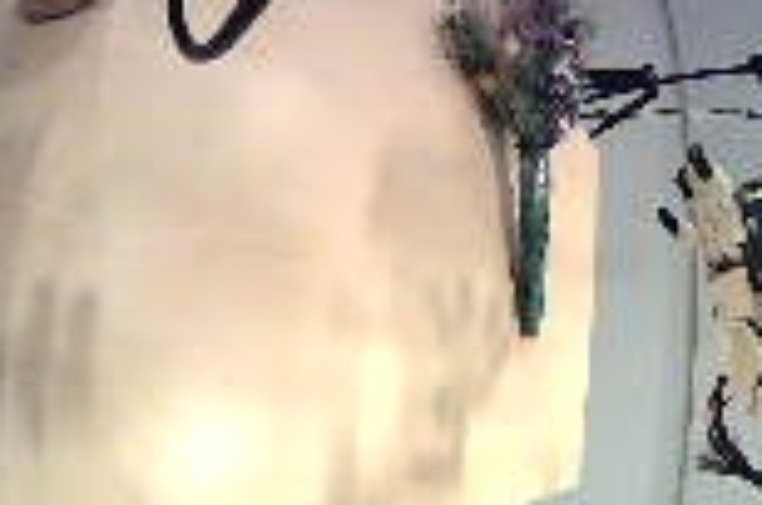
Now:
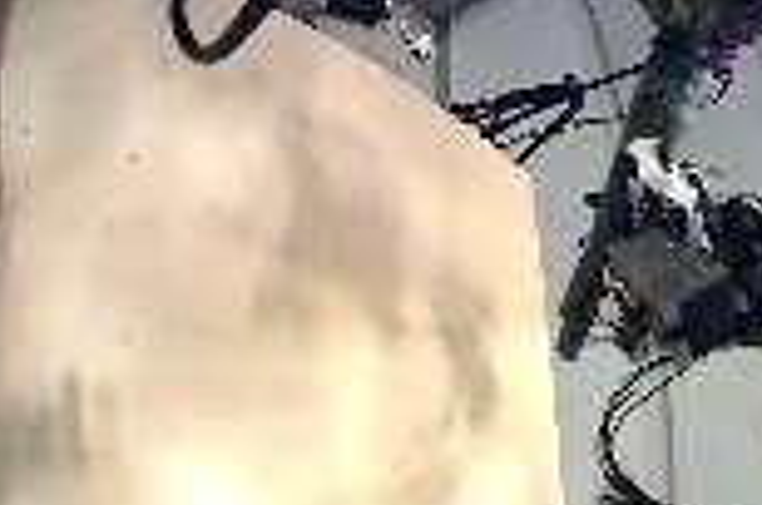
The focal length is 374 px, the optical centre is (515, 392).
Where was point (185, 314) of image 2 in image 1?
[266, 139]
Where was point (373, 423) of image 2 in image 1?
[425, 321]
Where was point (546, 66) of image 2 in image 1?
[619, 62]
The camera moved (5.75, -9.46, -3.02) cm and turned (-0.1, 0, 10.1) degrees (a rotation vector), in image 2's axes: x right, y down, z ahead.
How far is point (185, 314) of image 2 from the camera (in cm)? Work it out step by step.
Match in image 1: (266, 139)
Lens distortion: too large to triangulate
Depth by eye ≈ 25.1 cm
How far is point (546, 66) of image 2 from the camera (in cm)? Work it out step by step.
Match in image 1: (619, 62)
Lens distortion: too large to triangulate
Depth by eye ≈ 125.6 cm
